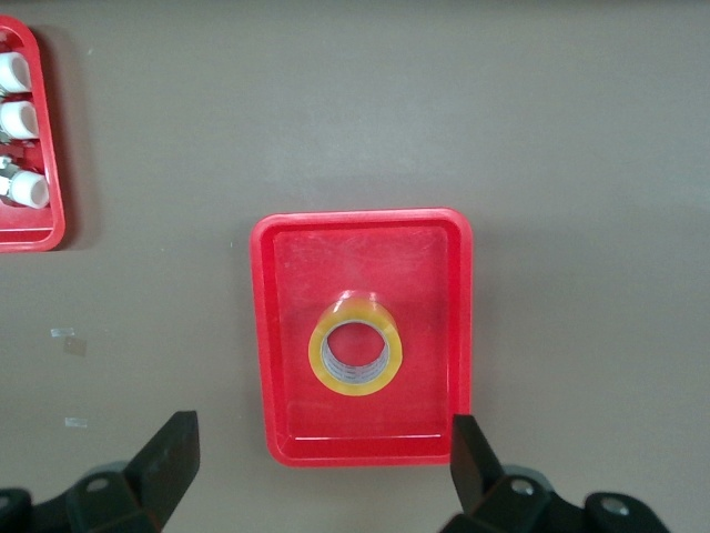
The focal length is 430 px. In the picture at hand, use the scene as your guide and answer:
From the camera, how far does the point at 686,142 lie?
506 mm

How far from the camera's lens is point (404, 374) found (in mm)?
569

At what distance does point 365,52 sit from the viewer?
500 mm

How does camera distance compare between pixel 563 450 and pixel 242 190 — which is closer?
pixel 242 190

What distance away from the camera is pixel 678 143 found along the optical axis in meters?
0.506

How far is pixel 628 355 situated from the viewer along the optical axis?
0.554 m

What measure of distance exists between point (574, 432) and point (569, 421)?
18mm

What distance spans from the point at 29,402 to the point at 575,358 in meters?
0.745

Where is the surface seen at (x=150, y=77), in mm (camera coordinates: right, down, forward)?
(-250, -230, 512)

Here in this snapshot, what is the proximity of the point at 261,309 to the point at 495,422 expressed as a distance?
13.61 inches

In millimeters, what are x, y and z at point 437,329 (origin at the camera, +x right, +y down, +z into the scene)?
(103, 79, 556)

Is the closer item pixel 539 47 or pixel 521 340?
pixel 539 47

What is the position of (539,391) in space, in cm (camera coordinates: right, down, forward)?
(24.1, 16.3, 56.6)

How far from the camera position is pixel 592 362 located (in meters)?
0.557

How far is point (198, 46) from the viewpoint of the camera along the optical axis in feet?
1.654

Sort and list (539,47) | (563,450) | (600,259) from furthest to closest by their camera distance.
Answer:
(563,450)
(600,259)
(539,47)

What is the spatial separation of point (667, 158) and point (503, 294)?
0.252 metres

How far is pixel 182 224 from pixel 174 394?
0.233 metres

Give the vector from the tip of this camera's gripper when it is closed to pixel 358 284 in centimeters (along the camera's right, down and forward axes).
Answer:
(1.2, -3.9, 38.5)

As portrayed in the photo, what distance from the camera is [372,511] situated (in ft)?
1.986

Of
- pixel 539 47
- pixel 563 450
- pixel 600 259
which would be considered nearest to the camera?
pixel 539 47

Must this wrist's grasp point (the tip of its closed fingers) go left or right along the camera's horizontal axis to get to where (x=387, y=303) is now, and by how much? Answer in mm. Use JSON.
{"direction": "right", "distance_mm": 49}

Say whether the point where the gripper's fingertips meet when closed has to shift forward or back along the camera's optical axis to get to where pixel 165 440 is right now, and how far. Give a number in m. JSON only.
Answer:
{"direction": "back", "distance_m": 0.036}

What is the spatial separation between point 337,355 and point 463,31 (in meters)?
0.422

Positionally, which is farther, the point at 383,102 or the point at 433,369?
the point at 433,369

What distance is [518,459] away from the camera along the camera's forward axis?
1.917 feet

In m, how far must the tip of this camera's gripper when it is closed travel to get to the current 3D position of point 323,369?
0.361
